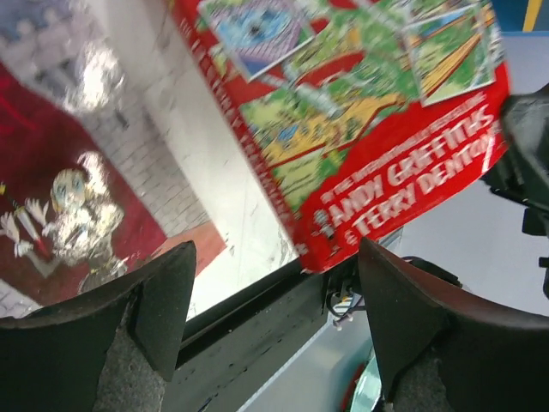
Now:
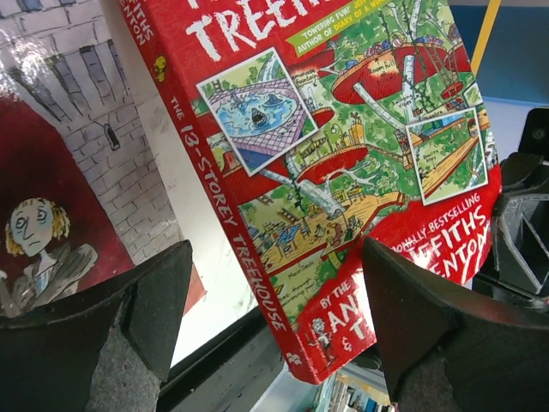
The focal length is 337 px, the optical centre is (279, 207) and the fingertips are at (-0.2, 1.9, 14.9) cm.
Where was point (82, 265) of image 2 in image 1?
[112, 221]
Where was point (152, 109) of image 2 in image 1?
[158, 92]
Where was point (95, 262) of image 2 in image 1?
[122, 218]
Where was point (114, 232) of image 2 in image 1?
[134, 194]
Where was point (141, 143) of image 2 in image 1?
[147, 122]
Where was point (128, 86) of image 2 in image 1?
[128, 75]
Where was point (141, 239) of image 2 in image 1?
[159, 200]
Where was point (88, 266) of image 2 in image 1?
[117, 222]
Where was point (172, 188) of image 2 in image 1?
[184, 157]
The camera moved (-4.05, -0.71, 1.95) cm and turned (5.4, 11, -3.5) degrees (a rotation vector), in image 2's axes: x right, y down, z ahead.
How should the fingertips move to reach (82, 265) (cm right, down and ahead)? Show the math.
In image 1: (112, 221)
Lens distortion: small
Without the rotation = (112, 221) rotated by (-5.4, -11, 3.5) degrees = (18, 243)
Shift in x = 18 - 82 = -64 px
Pixels from centre = 18 - 279 = -261 px
Depth = (focal length * move right - pixels from centre * move ahead) / shift = (337 * (-4.05) - (-261) * 1.95) / (-64) = (-1364.85 - (-508.95)) / (-64) = -855.9 / (-64) = 13.4 cm
Right of the camera = (x - centre x) * depth / focal length = (82 - 279) * 13.4 / 337 = -7.8 cm
Down from the camera = (y - centre y) * depth / focal length = (265 - 207) * 13.4 / 337 = 2.3 cm
Offset = (right, down, depth) - fingertips = (-7.8, 2.3, 13.4) - (-0.2, 1.9, 14.9) = (-7.6, 0.4, -1.5) cm
Between the fingers? no
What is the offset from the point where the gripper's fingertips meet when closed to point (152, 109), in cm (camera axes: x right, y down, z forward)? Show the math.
In image 1: (158, 92)
Lens distortion: small
Without the rotation = (158, 92) rotated by (-5.4, -11, 3.5) degrees = (91, 108)
Shift in x = 91 - 152 = -61 px
Pixels from centre = 91 - 279 = -188 px
Depth = (focal length * move right - pixels from centre * move ahead) / shift = (337 * (-4.05) - (-188) * 1.95) / (-61) = (-1364.85 - (-366.6)) / (-61) = -998.25 / (-61) = 16.4 cm
Right of the camera = (x - centre x) * depth / focal length = (152 - 279) * 16.4 / 337 = -6.2 cm
Down from the camera = (y - centre y) * depth / focal length = (109 - 207) * 16.4 / 337 = -4.8 cm
Offset = (right, down, depth) - fingertips = (-6.2, -4.8, 16.4) - (-0.2, 1.9, 14.9) = (-6.0, -6.7, 1.5) cm
Between the fingers? no
